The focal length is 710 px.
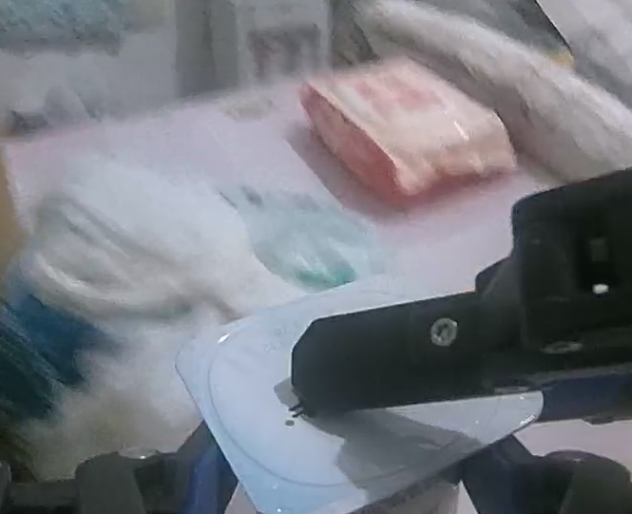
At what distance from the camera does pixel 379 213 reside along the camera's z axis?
1.726 feet

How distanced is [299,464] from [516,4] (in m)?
0.809

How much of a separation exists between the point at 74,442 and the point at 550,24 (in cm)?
67.1

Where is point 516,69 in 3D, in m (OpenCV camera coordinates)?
(0.166, -0.157, 0.564)

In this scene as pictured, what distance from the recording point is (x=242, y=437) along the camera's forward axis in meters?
0.123

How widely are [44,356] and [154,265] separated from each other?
0.061 m

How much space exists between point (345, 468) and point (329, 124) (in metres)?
0.504

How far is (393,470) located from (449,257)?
0.363 m

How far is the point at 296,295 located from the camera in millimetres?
303

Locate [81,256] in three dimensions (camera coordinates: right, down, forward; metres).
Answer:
(-0.101, 0.000, 0.295)

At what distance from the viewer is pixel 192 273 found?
0.296 metres

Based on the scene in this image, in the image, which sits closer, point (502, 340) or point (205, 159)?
point (502, 340)

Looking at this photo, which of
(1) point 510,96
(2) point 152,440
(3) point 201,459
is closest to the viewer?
(3) point 201,459

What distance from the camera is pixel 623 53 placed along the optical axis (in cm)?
63.1

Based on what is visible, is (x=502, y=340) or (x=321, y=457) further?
(x=321, y=457)

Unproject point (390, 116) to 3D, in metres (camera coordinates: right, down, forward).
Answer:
(0.058, -0.112, 0.556)

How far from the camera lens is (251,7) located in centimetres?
172.7

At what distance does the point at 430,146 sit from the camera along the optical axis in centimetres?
52.5

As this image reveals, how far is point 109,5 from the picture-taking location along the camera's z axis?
1795 millimetres

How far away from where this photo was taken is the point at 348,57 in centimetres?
196.9

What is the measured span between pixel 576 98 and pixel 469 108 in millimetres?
88

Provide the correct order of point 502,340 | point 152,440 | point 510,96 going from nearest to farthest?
point 502,340
point 152,440
point 510,96

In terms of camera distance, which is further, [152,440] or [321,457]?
[152,440]
